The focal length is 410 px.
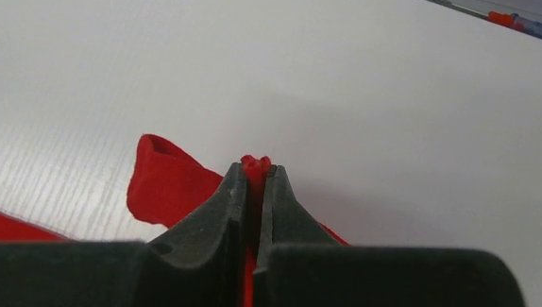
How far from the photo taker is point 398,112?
277mm

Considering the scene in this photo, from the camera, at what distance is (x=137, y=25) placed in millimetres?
276

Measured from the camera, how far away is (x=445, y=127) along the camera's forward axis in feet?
0.911

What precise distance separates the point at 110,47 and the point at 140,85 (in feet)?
0.112

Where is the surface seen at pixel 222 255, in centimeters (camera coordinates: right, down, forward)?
(-0.8, 1.7, 7.1)

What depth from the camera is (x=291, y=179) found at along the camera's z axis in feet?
0.875

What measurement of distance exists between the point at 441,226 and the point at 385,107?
86mm

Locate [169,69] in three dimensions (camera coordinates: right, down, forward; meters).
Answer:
(-0.068, -0.057, 0.273)

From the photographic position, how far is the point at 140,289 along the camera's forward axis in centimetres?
3.5

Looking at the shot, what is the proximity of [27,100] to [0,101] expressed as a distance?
17mm

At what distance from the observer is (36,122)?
26.3cm

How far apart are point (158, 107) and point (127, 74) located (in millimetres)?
31

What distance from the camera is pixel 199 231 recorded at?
0.285 feet

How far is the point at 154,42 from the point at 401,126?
17.7 cm

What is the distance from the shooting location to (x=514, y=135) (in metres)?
0.280

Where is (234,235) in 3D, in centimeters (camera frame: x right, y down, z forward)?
(-0.7, 1.7, 8.5)

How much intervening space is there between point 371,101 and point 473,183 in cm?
8.7

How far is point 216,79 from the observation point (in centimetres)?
27.3
